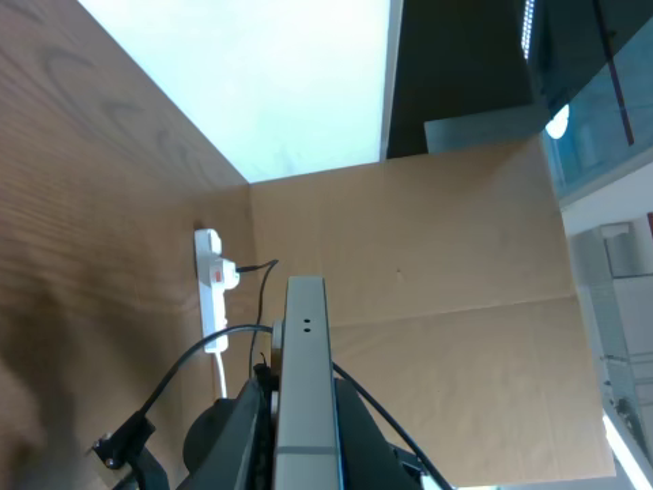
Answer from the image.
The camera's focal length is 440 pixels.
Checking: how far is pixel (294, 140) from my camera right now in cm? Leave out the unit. 97.7
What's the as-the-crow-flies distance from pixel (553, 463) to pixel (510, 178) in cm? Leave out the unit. 67.5
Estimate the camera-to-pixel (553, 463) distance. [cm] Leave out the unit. 101.6
